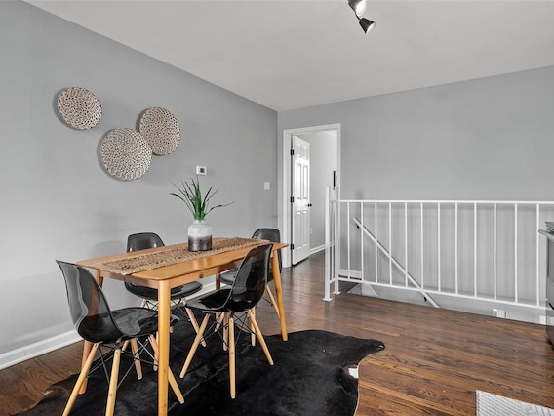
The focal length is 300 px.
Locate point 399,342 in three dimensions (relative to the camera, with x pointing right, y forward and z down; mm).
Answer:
(977, 2349, 1067)

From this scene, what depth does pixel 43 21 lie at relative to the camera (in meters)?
2.26

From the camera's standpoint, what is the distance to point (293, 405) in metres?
1.63

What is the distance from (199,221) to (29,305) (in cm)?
138

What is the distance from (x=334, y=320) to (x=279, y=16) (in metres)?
2.61

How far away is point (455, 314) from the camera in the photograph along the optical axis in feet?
9.47

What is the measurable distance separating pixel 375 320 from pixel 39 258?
281cm

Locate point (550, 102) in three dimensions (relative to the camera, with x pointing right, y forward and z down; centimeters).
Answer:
(294, 312, -114)

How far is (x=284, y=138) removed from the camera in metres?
4.85

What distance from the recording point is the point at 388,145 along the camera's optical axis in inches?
158

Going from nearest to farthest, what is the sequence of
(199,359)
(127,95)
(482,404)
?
(482,404), (199,359), (127,95)

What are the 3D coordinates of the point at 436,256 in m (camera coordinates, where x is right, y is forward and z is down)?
(2.02, 3.72, 0.61)

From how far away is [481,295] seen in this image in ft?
11.4

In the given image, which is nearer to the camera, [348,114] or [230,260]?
[230,260]

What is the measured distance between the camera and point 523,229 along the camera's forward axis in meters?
3.23

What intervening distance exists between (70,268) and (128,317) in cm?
48

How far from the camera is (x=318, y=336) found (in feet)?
8.03

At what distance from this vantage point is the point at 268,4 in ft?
6.98

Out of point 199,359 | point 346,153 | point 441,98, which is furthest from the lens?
point 346,153

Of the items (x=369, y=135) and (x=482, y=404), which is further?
(x=369, y=135)

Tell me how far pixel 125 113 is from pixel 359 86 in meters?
2.68

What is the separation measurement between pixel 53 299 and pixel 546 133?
4.94m

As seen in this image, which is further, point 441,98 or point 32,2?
point 441,98
